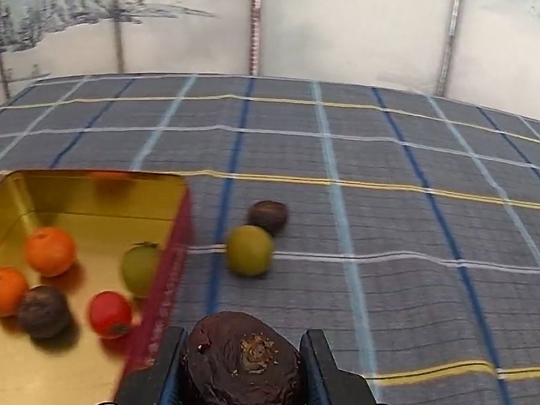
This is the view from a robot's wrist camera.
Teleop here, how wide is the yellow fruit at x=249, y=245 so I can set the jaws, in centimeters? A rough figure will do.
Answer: The physical width of the yellow fruit at x=249, y=245 comes out to 3cm.
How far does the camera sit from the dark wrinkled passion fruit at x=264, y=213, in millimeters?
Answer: In camera coordinates, the dark wrinkled passion fruit at x=264, y=213 has a depth of 320mm.
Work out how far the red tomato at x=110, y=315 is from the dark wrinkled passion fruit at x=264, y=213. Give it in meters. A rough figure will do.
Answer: The distance separating the red tomato at x=110, y=315 and the dark wrinkled passion fruit at x=264, y=213 is roughly 0.15m.
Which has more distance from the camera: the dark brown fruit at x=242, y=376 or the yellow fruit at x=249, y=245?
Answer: Of the yellow fruit at x=249, y=245 and the dark brown fruit at x=242, y=376, the one sitting further away is the yellow fruit.
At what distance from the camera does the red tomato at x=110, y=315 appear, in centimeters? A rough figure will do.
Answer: Looking through the camera, the red tomato at x=110, y=315 is about 23cm away.
